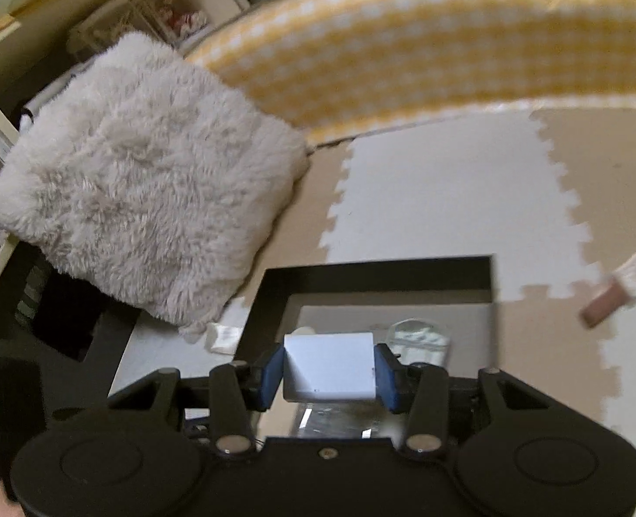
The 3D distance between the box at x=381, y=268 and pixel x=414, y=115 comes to 31.3 cm.
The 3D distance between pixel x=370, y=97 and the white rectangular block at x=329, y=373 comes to 42.8 cm.
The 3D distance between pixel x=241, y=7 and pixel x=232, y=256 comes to 77.7 cm.
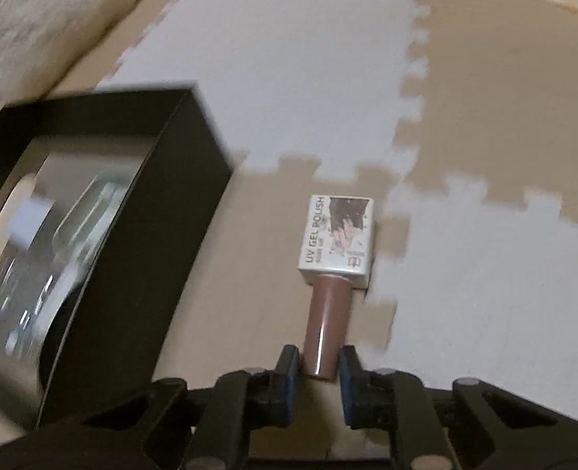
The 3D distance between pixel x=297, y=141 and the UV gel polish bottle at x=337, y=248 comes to 9.8 cm.
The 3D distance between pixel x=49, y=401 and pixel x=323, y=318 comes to 11.5 cm.
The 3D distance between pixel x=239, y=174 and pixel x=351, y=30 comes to 16.8 cm.
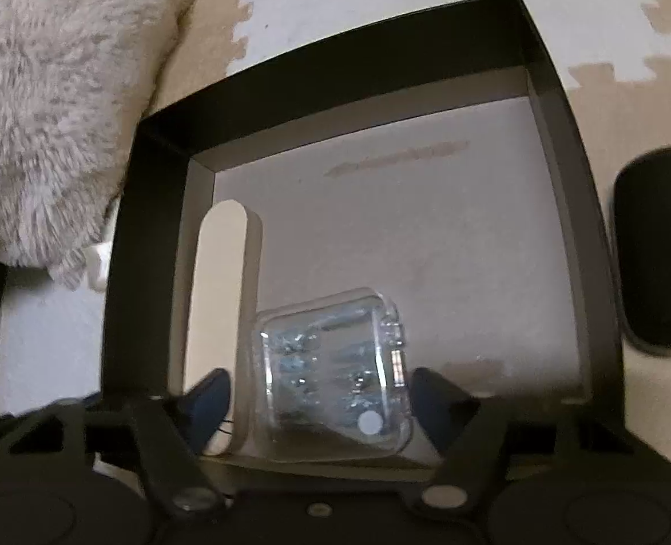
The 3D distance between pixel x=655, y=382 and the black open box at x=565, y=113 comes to 11.2 cm.
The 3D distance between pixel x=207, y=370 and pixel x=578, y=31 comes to 27.1 cm.
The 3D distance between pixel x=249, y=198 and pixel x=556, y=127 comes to 16.8 cm.
